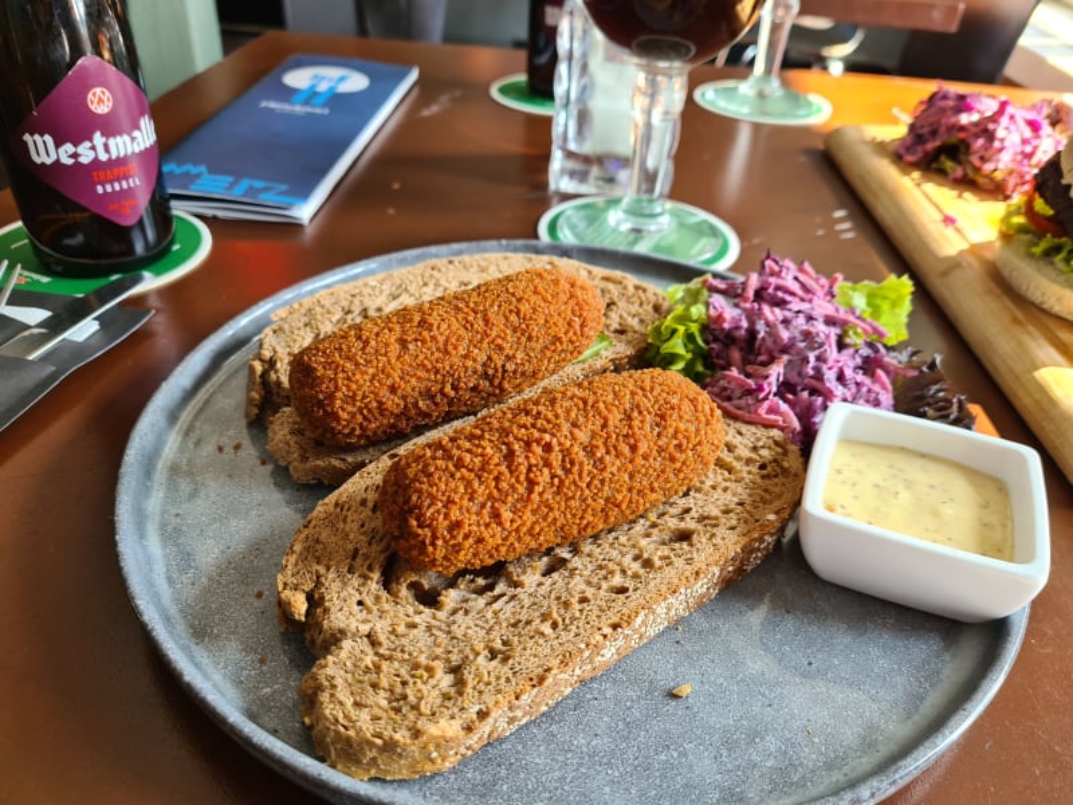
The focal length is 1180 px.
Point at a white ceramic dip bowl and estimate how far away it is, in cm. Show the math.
Pixel: (923, 556)
Edge pixels: (808, 475), (1049, 566)
Apparent size = √((1049 − 808)² + (566 − 475)²) = 258 px
True size ≈ 7.1 cm
Distance from the camera = focal length × true size ÷ apparent size = 1180 × 7.1 ÷ 258 = 32.5 cm
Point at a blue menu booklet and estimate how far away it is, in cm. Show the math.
Pixel: (283, 138)
Edge pixels: (173, 205), (409, 66)
Apparent size = √((409 − 173)² + (205 − 66)²) = 274 px
True size ≈ 13.2 cm
Distance from the camera = focal length × true size ÷ apparent size = 1180 × 13.2 ÷ 274 = 56.8 cm
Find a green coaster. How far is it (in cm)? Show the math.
Pixel: (668, 242)
Edge pixels: (542, 218), (741, 244)
Apparent size = √((741 − 542)² + (244 − 218)²) = 201 px
True size ≈ 8.7 cm
Distance from the camera = focal length × true size ÷ apparent size = 1180 × 8.7 ÷ 201 = 51.1 cm
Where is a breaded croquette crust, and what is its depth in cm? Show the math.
Pixel: (549, 468)
Edge pixels: (385, 527), (718, 409)
Apparent size = √((718 − 385)² + (527 − 409)²) = 353 px
True size ≈ 9.8 cm
Distance from the camera = focal length × true size ÷ apparent size = 1180 × 9.8 ÷ 353 = 32.8 cm
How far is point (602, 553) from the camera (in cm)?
33.2
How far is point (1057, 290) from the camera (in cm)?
45.9
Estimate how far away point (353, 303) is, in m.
0.415
